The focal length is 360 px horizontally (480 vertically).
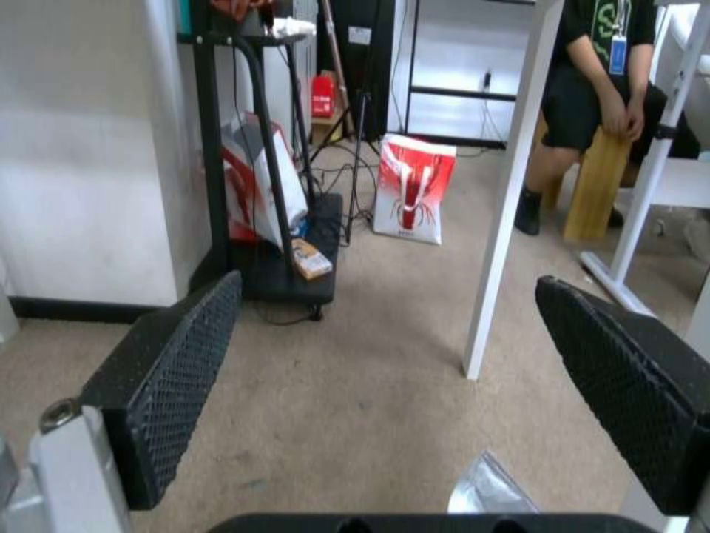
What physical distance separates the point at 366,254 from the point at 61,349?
0.97 metres

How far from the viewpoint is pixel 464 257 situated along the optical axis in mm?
1459

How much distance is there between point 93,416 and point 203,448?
30.53 inches

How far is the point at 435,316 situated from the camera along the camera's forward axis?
3.760 feet

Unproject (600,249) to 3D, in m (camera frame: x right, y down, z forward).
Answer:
(1.128, -0.064, 1.643)

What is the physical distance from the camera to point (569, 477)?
72.9 cm

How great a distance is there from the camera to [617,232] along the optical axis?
1.80 metres

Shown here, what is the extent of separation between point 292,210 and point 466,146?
213.2cm

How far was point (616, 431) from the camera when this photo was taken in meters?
0.09

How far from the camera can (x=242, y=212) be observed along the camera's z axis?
117.5 centimetres

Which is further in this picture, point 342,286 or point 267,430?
point 342,286

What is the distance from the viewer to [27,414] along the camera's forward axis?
0.76 meters

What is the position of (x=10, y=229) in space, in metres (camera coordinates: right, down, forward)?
(-0.888, -0.072, 0.895)

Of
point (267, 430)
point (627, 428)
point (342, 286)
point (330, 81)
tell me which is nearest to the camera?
point (627, 428)

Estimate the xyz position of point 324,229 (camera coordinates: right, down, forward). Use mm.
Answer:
(-125, -108, 1347)

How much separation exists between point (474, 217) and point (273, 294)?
114.8 cm

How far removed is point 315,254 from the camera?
116.5cm

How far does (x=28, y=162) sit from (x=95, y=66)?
26.5 cm

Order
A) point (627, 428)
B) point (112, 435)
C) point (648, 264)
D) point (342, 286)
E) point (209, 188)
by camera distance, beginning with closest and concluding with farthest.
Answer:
point (112, 435), point (627, 428), point (209, 188), point (342, 286), point (648, 264)

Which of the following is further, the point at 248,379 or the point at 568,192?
the point at 568,192

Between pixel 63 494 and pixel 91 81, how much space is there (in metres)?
0.96

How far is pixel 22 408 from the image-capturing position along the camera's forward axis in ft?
2.53

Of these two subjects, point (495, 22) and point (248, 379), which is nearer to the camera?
point (248, 379)
